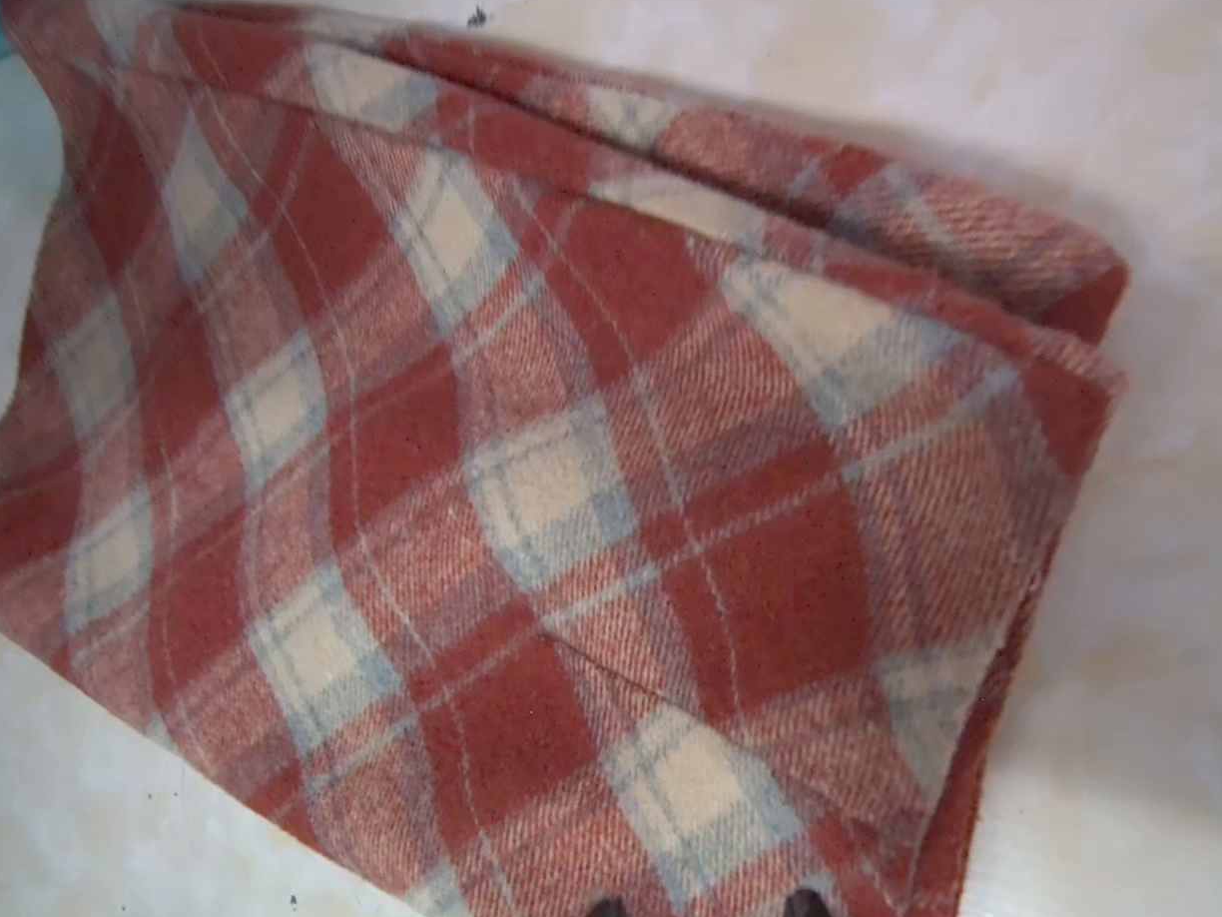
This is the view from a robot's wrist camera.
Does the plaid cloth fit in 10 cm of space side to side? (yes/no)

no

From where this photo was taken, how far away is the plaid cloth? In centimetres, please. No need to be exact. Digits only.

18

